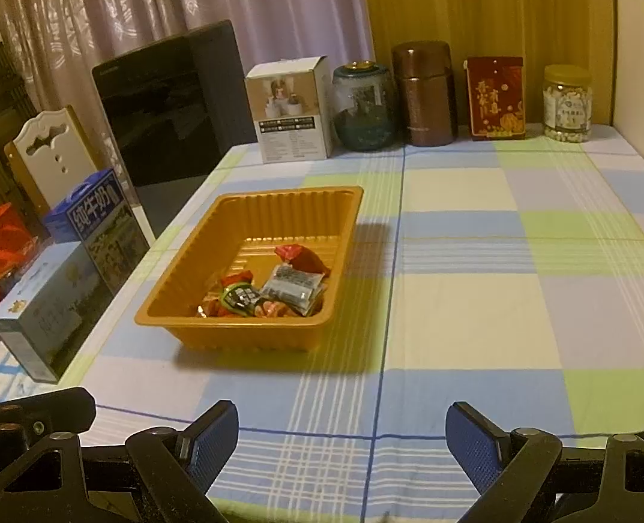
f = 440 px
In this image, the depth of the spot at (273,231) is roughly 64 cm.
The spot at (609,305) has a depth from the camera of 41 cm.
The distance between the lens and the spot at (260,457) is 36 cm.
